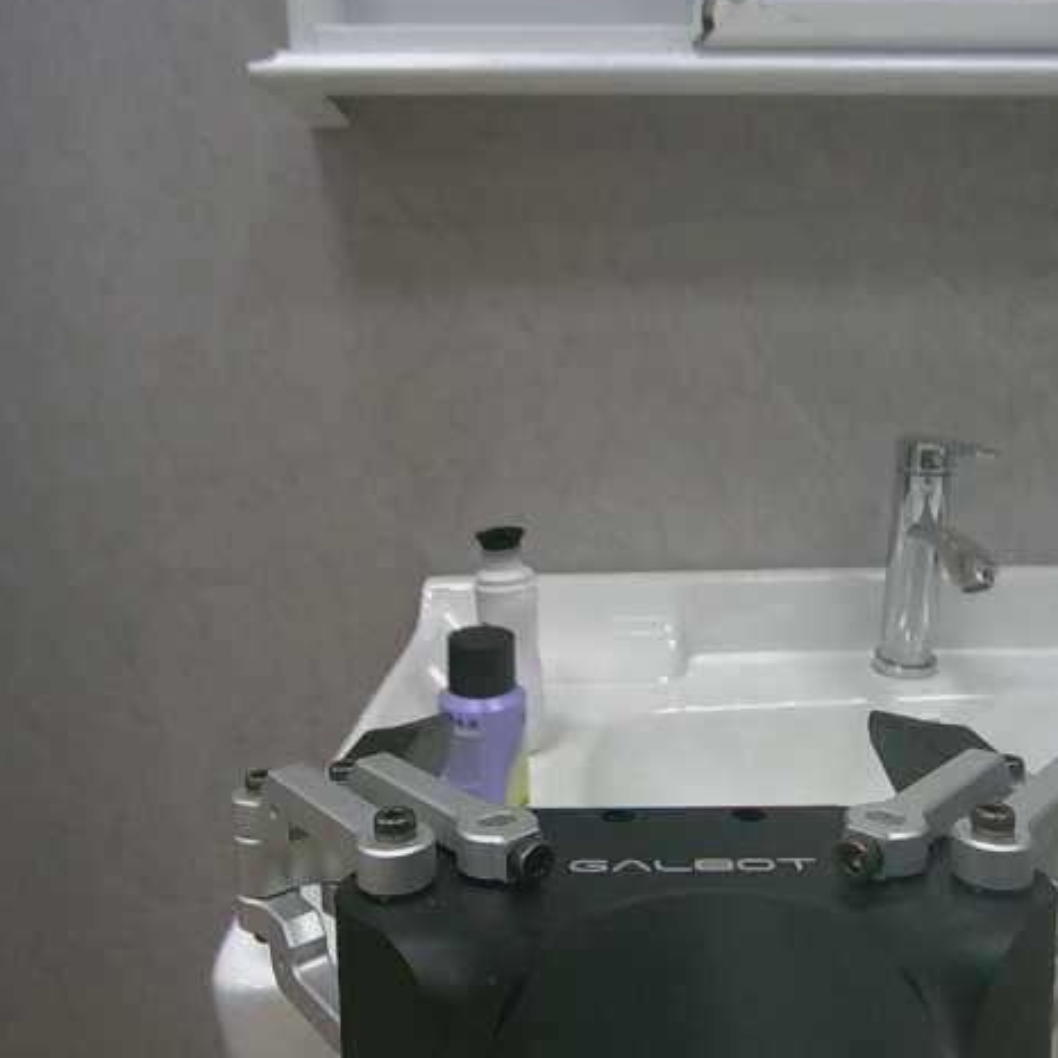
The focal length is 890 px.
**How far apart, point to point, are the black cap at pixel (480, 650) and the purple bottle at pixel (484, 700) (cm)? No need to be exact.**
Close to 2 centimetres.

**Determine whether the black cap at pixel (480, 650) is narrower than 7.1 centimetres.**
Yes.

